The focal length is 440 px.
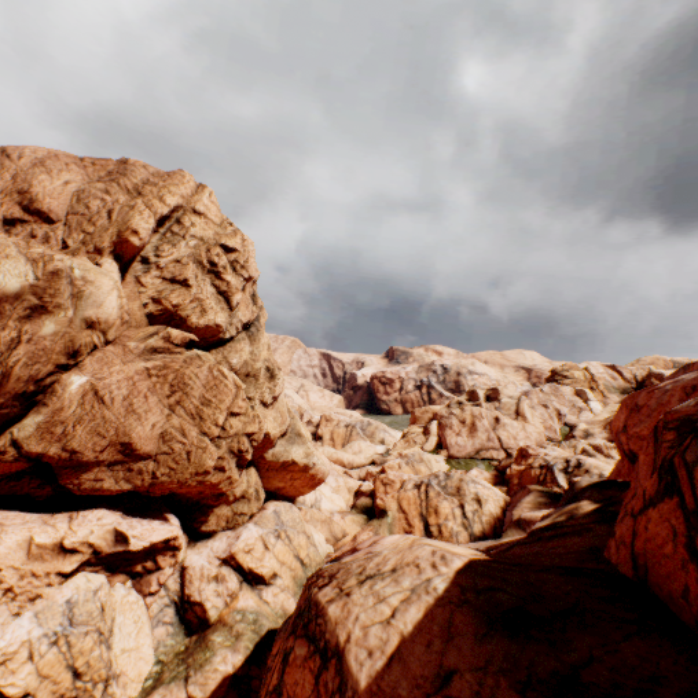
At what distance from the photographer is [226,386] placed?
2737 cm

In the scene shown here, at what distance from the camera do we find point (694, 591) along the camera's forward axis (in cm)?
950

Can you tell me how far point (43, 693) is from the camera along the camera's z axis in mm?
18858

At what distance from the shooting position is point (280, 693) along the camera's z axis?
1137 centimetres

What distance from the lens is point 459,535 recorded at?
120ft

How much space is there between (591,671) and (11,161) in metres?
37.5

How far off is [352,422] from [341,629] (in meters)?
66.5

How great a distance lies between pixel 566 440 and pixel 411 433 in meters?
18.8

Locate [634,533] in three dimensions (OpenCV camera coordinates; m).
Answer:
(7.81, 5.13, 12.39)

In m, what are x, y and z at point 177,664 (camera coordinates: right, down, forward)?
(-10.02, 18.43, 24.45)

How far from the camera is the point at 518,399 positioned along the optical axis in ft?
188

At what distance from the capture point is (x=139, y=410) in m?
23.5

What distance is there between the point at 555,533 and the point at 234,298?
24285mm

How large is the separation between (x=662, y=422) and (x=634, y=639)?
5561 mm

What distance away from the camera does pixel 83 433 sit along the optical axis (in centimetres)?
2180

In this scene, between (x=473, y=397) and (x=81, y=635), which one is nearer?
(x=81, y=635)

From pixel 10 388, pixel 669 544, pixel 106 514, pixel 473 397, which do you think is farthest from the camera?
pixel 473 397

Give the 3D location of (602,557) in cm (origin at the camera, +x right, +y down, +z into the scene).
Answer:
(828, 688, 1469)

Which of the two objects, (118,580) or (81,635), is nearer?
(81,635)

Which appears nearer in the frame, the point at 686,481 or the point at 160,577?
the point at 686,481

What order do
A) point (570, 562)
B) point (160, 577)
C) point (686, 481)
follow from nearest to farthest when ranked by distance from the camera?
point (686, 481) → point (570, 562) → point (160, 577)

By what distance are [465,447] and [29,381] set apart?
146ft

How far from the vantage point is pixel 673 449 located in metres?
10.8
